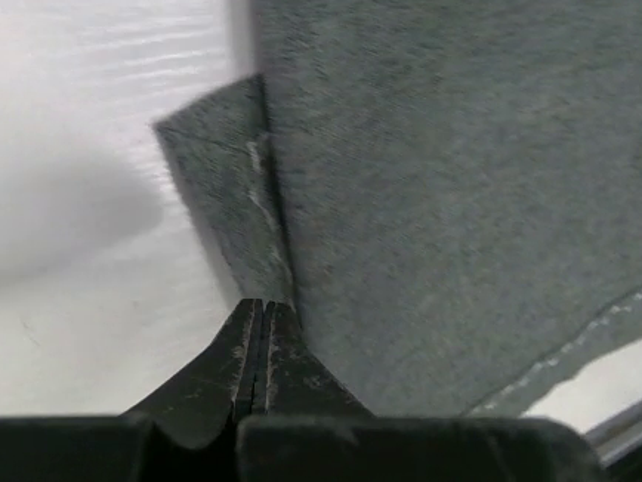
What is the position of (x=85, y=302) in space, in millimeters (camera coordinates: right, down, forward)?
(-71, 18, 170)

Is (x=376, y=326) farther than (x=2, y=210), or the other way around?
(x=376, y=326)

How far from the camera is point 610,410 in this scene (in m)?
0.389

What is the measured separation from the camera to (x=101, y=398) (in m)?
0.184

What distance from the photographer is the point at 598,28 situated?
239 millimetres

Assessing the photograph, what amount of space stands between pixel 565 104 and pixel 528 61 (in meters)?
0.035

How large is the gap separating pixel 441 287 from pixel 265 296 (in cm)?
8.6

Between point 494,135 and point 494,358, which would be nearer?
point 494,135

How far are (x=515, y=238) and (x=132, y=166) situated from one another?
17.3 centimetres

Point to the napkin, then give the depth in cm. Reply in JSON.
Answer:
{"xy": [477, 151], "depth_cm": 22.9}

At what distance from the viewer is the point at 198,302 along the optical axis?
0.191m

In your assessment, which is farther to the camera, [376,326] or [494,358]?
[494,358]

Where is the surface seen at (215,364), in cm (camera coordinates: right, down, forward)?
(-1.8, 2.1, 9.8)

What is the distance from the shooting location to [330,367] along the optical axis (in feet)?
0.711

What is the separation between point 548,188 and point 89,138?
7.75 inches

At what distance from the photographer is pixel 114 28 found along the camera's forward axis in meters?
0.149

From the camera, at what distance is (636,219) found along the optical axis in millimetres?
314

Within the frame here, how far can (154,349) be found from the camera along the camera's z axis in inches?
7.42
